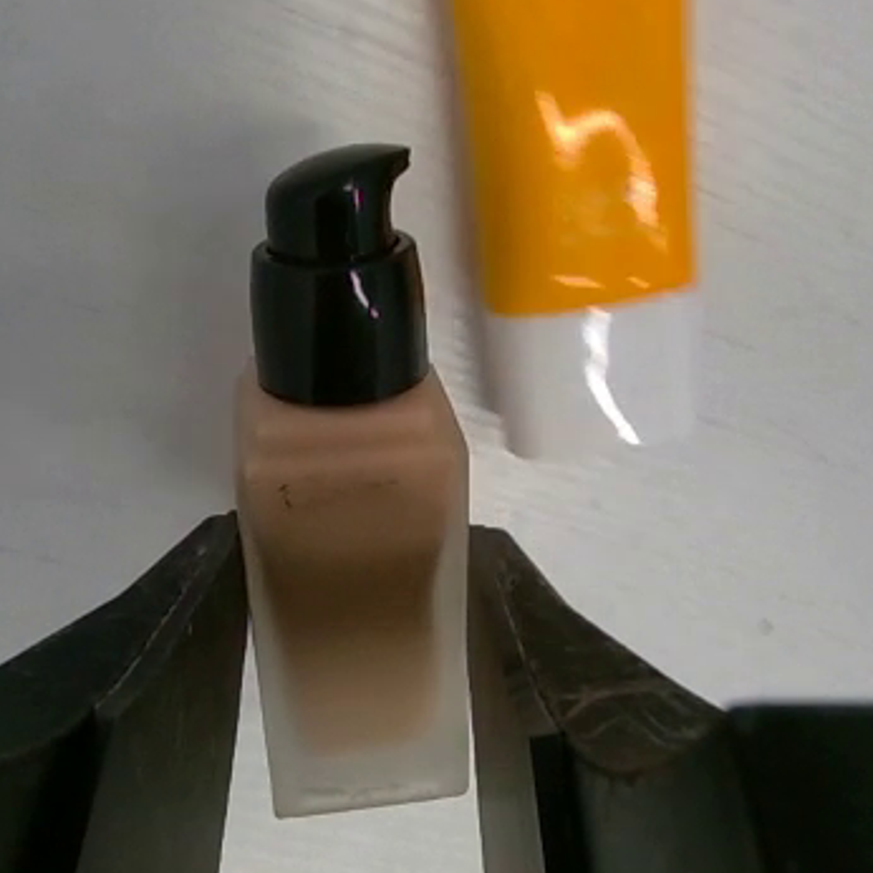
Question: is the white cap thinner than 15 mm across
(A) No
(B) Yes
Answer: (A) No

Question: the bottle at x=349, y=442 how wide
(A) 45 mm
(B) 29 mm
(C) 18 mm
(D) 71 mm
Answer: (B) 29 mm

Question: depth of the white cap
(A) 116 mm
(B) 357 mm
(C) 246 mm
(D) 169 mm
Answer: (D) 169 mm

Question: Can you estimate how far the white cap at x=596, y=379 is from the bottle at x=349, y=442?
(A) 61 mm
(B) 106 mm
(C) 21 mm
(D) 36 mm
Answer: (A) 61 mm

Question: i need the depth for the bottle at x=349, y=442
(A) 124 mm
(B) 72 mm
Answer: (A) 124 mm

